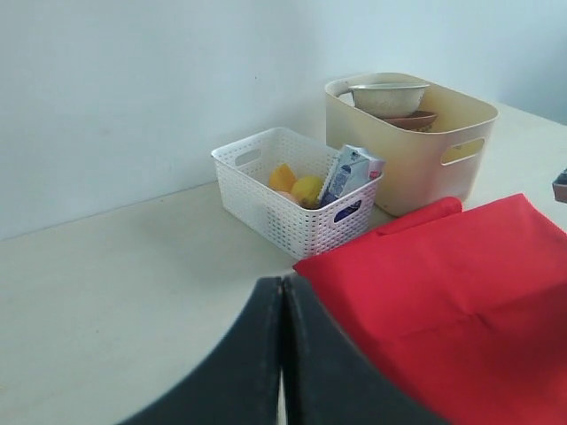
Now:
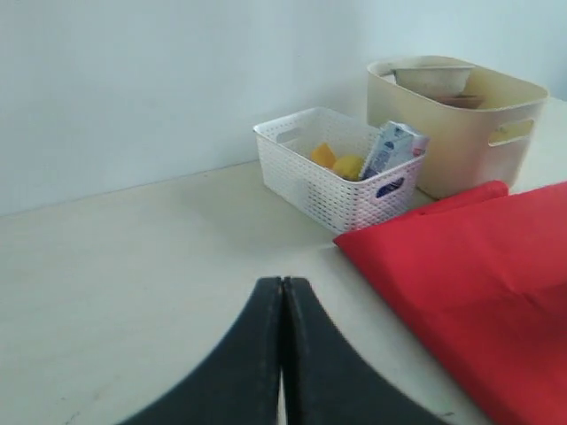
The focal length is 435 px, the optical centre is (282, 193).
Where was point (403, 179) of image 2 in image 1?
[360, 201]
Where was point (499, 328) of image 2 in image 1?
[453, 353]
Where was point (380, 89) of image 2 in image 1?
[337, 111]
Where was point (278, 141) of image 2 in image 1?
[237, 163]
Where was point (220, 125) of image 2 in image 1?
[177, 148]
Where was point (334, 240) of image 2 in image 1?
[293, 266]
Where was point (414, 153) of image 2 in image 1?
[370, 176]
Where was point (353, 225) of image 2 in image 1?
[312, 250]
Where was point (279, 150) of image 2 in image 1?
[237, 175]
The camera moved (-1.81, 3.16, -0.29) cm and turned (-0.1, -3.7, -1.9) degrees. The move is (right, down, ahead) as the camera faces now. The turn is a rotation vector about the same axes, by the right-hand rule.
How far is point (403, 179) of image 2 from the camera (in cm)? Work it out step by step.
In image 1: (360, 201)
Lens distortion: small
Corrected for the turn = (360, 201) rotated by (0.1, 3.7, 1.9) degrees = (389, 203)
Shift in y = 203 − 179 = 24 px
Pixels from centre = 203 − 193 = 10 px
Depth = (focal length × move down − pixels from centre × move ahead) ÷ shift = (435 × 3.16 − 10 × (-0.29)) ÷ 24 = (1374.6 − (-2.9)) ÷ 24 = 1377.5 ÷ 24 = 57.4 cm
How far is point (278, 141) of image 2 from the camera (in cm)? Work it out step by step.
In image 1: (237, 163)
Lens distortion: small
Corrected for the turn = (237, 163) rotated by (0.1, 3.7, 1.9) degrees = (266, 161)
Shift in y = 161 − 141 = 20 px
Pixels from centre = 161 − 193 = -32 px
Depth = (focal length × move down − pixels from centre × move ahead) ÷ shift = (435 × 3.16 − (-32) × (-0.29)) ÷ 20 = (1374.6 − 9.28) ÷ 20 = 1365.32 ÷ 20 = 68.3 cm
